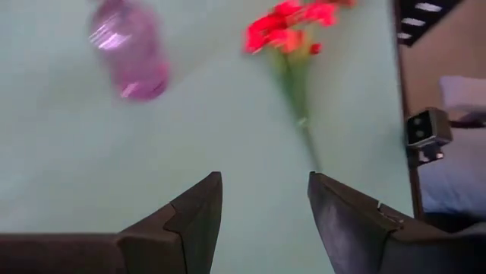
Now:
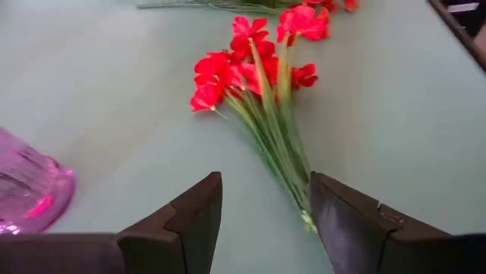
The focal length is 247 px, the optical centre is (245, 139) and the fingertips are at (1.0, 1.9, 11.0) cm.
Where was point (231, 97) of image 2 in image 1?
[270, 49]
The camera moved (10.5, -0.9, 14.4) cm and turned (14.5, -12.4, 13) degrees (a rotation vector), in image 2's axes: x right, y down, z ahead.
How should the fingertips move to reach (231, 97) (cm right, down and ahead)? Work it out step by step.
In image 1: (270, 49)
Lens distortion: small
Corrected for the turn = (270, 49) rotated by (-14.5, 12.4, -13) degrees = (309, 104)
Parallax in x = 309 - 231 = 78 px
Pixels from centre = 309 - 245 = 64 px
Depth = (focal length * move right - pixels from centre * move ahead) / parallax = (247 * 10.5 - 64 * 14.4) / 78 = (2593.5 - 921.6) / 78 = 1671.9 / 78 = 21.4 cm
Right of the camera = (x - centre x) * depth / focal length = (231 - 245) * 21.4 / 247 = -1.2 cm
Down from the camera = (y - centre y) * depth / focal length = (97 - 139) * 21.4 / 247 = -3.6 cm
From the fingertips = (right, down, depth) - fingertips = (-1.2, -3.6, 21.4) - (1.0, 1.9, 11.0) = (-2.2, -5.5, 10.4) cm
Would the fingertips close on that exact spot? no
